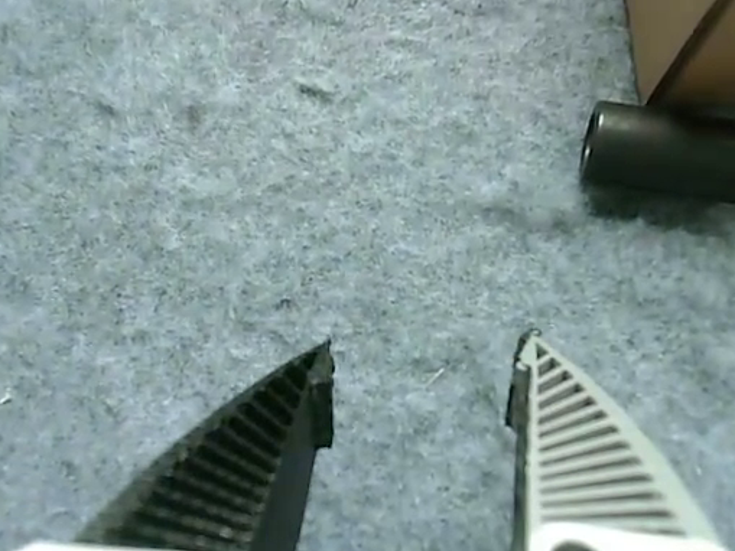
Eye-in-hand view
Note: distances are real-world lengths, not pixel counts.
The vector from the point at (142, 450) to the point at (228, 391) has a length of 1.0 in.
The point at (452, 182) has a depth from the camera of 6.2 in.
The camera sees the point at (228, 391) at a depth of 6.1 in.
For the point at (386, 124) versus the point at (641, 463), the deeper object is the point at (386, 124).
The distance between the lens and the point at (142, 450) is 6.1 in.
